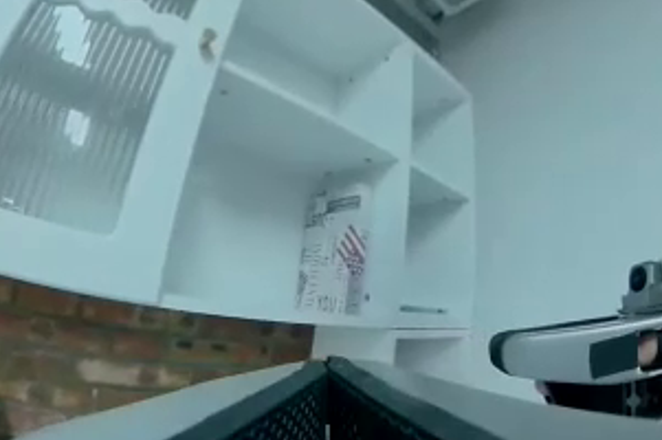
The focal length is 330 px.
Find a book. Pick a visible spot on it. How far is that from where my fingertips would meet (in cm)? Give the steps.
Where the fingertips would meet: pixel (336, 347), depth ≈ 11.0 cm
Book: pixel (337, 254), depth ≈ 63.8 cm
Forward = object depth - fingertip depth = 63.8 - 11.0 = 52.8 cm
Right of the fingertips ≈ 3.8 cm
Down from the fingertips ≈ 6.2 cm
Total distance = √(forward² + right² + down²) = √(52.8² + 3.8² + 6.2²) = 53.3 cm
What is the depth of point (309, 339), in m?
0.79
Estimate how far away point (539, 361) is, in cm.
13.9
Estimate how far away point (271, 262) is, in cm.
69.5
